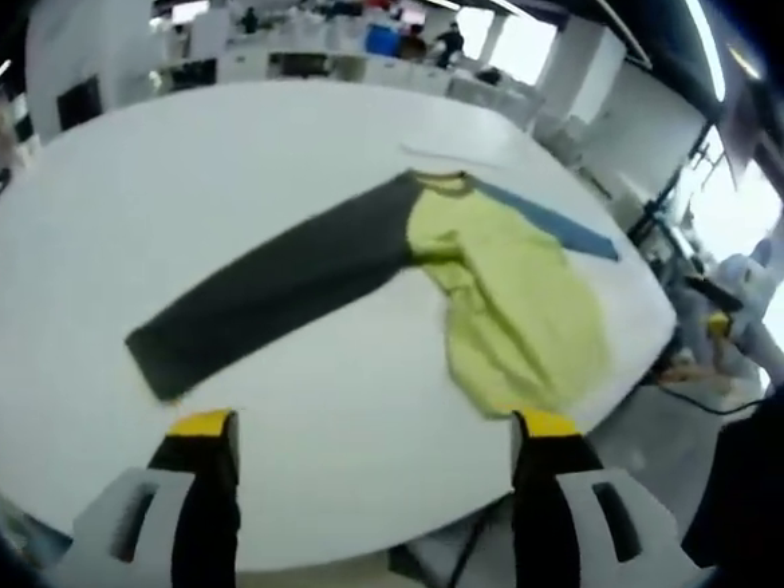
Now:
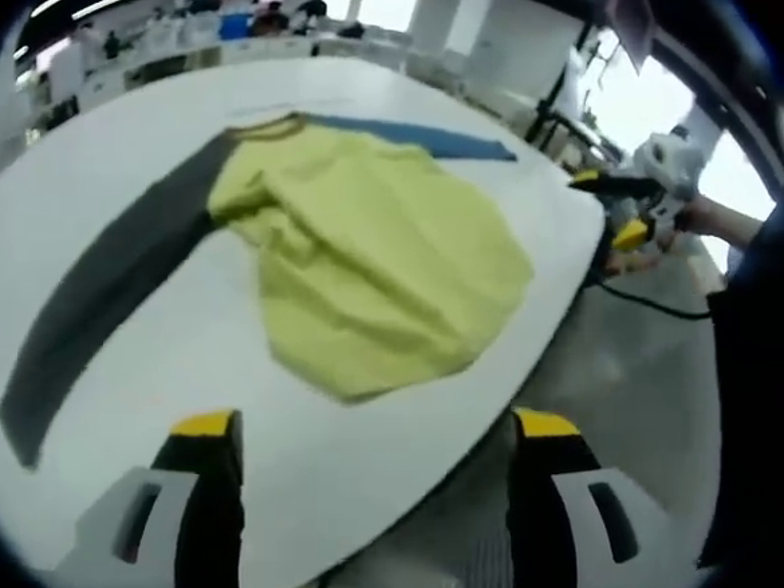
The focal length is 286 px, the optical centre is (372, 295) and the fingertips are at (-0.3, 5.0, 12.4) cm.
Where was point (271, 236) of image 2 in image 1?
[462, 290]
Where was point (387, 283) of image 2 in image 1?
[527, 347]
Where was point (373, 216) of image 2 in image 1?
[522, 293]
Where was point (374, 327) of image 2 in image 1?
[513, 373]
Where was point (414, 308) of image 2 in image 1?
[537, 369]
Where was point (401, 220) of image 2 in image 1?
[538, 301]
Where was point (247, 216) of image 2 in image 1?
[437, 263]
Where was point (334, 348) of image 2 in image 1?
[489, 380]
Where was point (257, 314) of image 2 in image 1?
[442, 343]
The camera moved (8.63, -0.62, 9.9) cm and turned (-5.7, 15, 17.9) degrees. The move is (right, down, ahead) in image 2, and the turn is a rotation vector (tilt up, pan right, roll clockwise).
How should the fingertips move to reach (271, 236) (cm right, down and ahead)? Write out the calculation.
In image 1: (462, 290)
Lens distortion: too large to triangulate
Depth by eye ≈ 21.4 cm
Right of the camera ≈ -8.0 cm
Down from the camera ≈ -4.7 cm
Offset = (right, down, depth) − fingertips = (-8.0, -4.7, 21.4) − (-0.3, 5.0, 12.4) = (-7.7, -9.7, 9.0) cm
Between the fingers? no
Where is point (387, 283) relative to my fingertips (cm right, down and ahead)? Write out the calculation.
In image 1: (527, 347)
Lens distortion: too large to triangulate
Depth by eye ≈ 22.2 cm
Right of the camera = (x − centre x) × depth ÷ focal length = (387 − 372) × 22.2 ÷ 286 = 1.2 cm
Down from the camera = (y − centre y) × depth ÷ focal length = (283 − 295) × 22.2 ÷ 286 = -0.9 cm
Offset = (right, down, depth) − fingertips = (1.2, -0.9, 22.2) − (-0.3, 5.0, 12.4) = (1.5, -5.9, 9.8) cm
Between the fingers? no
